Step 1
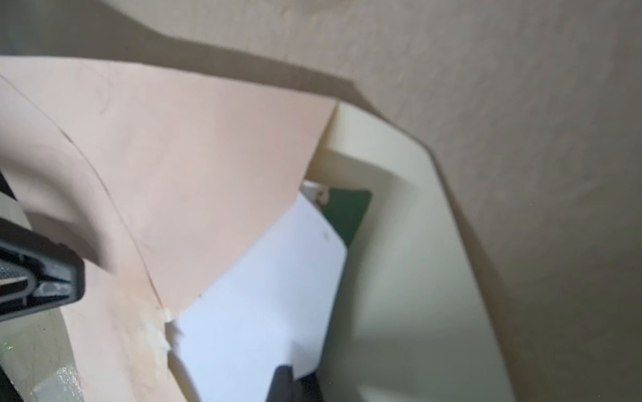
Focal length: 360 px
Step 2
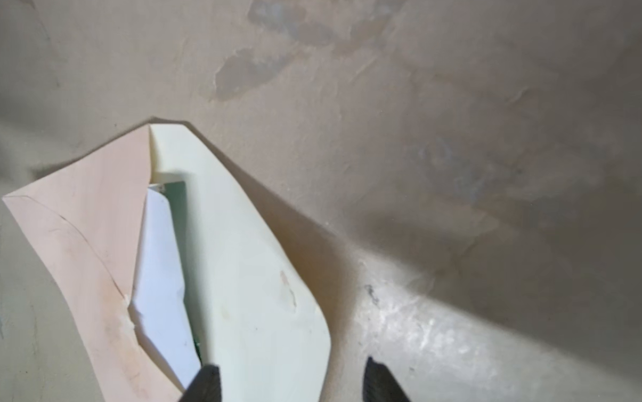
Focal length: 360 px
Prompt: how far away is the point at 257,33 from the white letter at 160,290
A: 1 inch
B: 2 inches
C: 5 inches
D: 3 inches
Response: C

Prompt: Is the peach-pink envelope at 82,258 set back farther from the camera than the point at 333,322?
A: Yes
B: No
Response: A

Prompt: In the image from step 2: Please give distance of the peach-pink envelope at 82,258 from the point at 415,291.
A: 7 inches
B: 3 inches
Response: A

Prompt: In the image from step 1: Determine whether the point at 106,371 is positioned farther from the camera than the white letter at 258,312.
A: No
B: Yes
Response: B

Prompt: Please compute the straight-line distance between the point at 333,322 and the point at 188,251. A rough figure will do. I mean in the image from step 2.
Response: 3 inches.

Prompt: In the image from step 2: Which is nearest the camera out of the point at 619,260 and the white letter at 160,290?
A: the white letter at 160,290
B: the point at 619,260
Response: B

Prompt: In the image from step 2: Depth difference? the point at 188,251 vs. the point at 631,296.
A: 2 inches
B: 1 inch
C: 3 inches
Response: A

